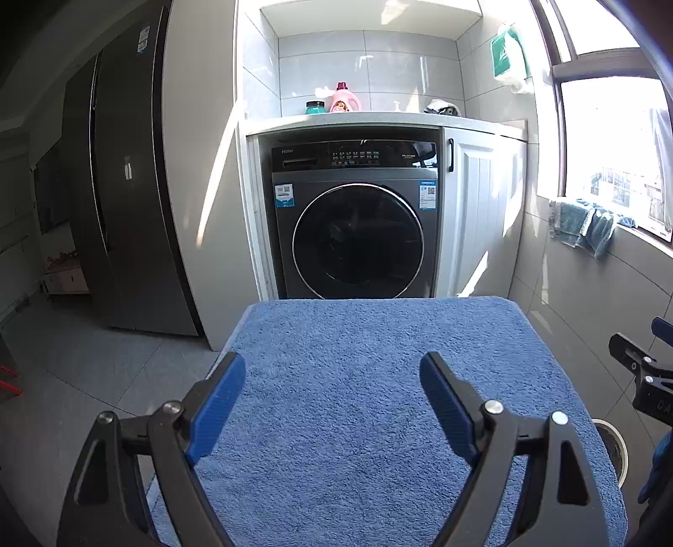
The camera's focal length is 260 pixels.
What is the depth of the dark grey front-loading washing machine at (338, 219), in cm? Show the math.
Physical span ≈ 59.4 cm
Edges: (276, 221), (438, 217)
Span in pixels = sqrt((438 - 276)^2 + (221 - 217)^2) = 162 px
Distance from the camera = focal length * physical span / span in pixels = 260 * 59.4 / 162 = 95.3 cm
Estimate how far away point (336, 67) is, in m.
1.118
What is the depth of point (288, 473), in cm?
22.3
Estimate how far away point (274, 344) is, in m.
0.431
